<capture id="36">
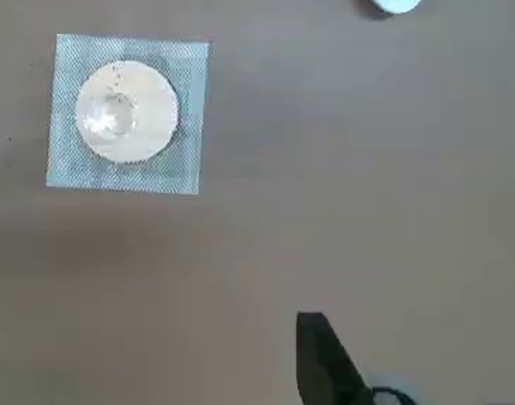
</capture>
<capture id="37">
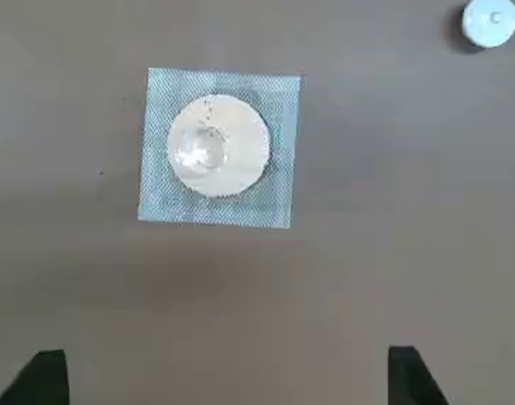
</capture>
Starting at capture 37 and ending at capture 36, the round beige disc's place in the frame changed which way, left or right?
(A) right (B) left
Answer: B
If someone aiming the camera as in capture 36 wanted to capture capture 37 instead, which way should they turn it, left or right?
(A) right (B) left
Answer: B
